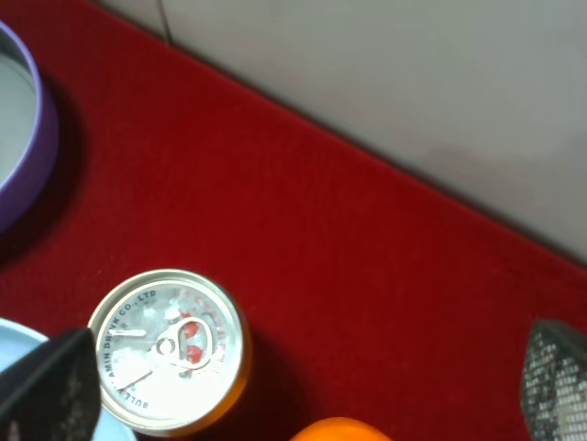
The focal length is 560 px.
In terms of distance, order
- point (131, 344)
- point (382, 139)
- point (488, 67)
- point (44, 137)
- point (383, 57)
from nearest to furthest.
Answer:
1. point (131, 344)
2. point (488, 67)
3. point (383, 57)
4. point (44, 137)
5. point (382, 139)

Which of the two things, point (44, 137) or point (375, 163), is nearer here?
point (44, 137)

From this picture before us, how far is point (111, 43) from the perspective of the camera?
0.357 meters

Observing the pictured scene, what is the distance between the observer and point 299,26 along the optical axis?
28.7 centimetres

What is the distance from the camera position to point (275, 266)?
32.0cm

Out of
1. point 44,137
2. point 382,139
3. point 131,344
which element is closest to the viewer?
point 131,344

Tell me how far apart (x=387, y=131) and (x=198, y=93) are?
4.72 inches

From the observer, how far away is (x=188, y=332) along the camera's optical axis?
0.715ft

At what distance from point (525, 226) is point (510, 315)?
55 millimetres

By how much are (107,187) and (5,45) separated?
0.104m

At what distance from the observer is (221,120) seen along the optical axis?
1.134 feet

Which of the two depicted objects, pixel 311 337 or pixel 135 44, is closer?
pixel 311 337

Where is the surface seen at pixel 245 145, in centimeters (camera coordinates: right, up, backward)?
(-3.1, 4.7, -34.2)

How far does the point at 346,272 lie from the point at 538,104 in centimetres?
13.4

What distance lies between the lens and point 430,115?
0.967 ft

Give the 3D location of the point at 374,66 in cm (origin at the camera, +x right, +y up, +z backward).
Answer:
(4.0, 7.8, -28.3)

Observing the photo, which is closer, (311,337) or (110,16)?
(311,337)

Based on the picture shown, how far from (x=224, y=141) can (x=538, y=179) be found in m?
0.179

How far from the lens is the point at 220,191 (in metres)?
0.331

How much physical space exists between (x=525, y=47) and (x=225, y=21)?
6.54 inches

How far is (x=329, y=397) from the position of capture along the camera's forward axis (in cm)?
30.0

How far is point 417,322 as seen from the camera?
0.315 m

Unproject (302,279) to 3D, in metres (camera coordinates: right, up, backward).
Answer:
(0.004, -0.033, -0.318)
